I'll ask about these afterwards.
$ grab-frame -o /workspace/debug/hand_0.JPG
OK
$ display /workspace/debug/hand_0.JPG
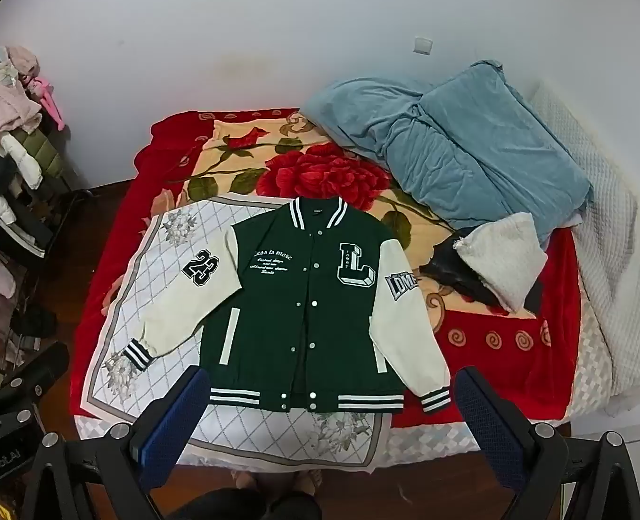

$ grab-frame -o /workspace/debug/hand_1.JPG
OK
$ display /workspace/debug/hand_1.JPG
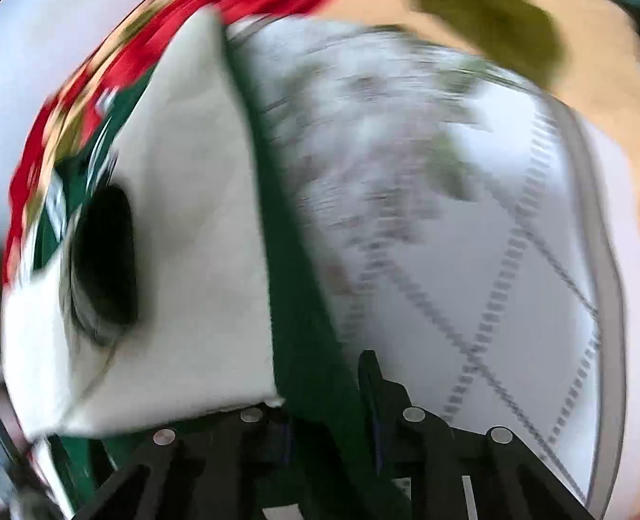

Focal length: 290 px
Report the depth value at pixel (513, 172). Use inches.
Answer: About 4.0 in
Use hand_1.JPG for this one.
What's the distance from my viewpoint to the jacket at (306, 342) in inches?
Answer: About 3.9 in
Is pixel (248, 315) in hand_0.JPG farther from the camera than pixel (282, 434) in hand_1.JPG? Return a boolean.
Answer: True
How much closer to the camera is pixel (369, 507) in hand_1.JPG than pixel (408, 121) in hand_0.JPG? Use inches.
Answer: 35.6 in
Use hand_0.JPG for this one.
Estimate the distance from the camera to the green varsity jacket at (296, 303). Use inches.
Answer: About 31.8 in
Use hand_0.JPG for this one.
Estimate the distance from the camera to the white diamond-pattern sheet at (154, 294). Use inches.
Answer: About 31.4 in
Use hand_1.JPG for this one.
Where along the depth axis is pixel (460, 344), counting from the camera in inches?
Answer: About 4.0 in
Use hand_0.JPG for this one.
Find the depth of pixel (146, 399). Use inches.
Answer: About 24.5 in
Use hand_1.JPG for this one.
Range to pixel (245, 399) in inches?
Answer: About 3.8 in
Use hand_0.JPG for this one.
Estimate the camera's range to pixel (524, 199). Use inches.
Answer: About 33.0 in
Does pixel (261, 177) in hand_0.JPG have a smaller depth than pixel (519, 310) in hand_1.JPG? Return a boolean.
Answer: False
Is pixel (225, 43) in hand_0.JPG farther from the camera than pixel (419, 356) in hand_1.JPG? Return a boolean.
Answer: True
